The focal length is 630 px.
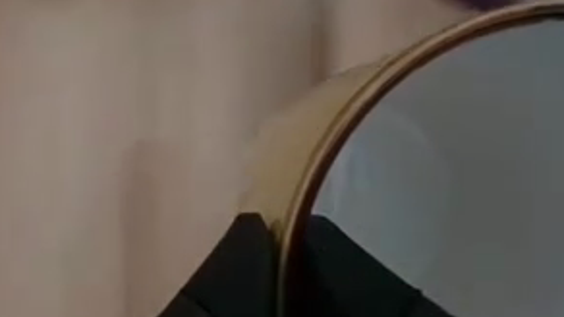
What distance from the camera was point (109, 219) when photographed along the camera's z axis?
0.416 metres

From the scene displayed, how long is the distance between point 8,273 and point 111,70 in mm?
154

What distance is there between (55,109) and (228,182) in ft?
0.431

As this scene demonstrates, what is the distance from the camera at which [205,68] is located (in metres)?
0.454

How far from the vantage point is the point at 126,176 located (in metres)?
0.424

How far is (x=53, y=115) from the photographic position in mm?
421

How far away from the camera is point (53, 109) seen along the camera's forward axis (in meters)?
0.422

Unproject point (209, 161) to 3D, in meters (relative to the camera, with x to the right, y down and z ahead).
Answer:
(-0.052, 0.002, 0.440)

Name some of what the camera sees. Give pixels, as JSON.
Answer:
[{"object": "mug", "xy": [557, 194]}]

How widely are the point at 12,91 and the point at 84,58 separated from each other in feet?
0.178

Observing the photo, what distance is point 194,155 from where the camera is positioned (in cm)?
43.8

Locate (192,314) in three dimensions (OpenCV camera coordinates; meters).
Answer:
(-0.010, 0.017, 0.069)

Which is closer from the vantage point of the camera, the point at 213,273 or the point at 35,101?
the point at 213,273

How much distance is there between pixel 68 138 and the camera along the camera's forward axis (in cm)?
42.0

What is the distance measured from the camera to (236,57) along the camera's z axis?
0.461 metres

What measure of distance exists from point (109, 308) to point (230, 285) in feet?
1.166

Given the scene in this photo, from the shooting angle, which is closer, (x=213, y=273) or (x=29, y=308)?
(x=213, y=273)
